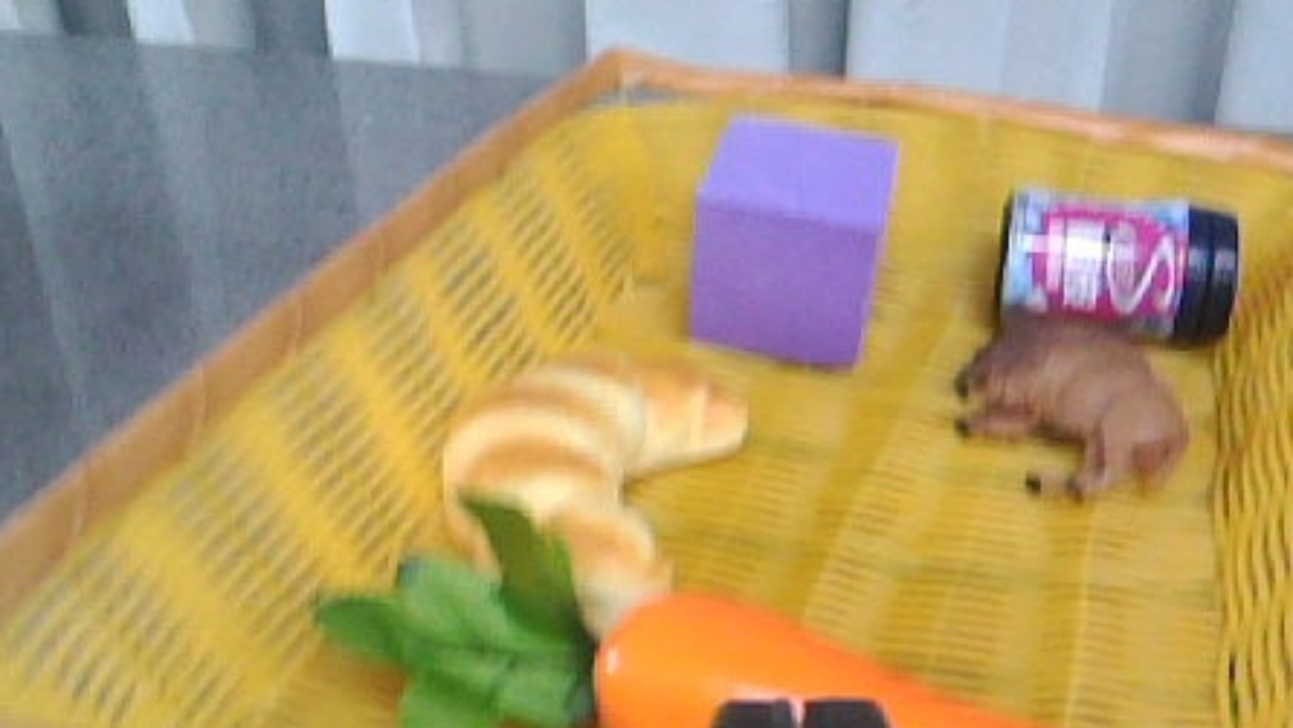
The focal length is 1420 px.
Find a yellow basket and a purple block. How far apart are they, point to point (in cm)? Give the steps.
Yellow basket: pixel (1274, 627), depth ≈ 35.4 cm
Purple block: pixel (795, 198), depth ≈ 45.0 cm
Offset in the image plane ≈ 17.1 cm
Depth offset = 45.0 - 35.4 = 9.6 cm
Straight-line distance = √(offset in the image plane² + depth offset²) = √(17.1² + 9.6²) = 19.6 cm
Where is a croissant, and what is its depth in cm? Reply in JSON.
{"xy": [552, 445], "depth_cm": 36.7}
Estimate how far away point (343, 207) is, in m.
0.585
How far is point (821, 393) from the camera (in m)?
0.472
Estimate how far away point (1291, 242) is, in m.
0.502
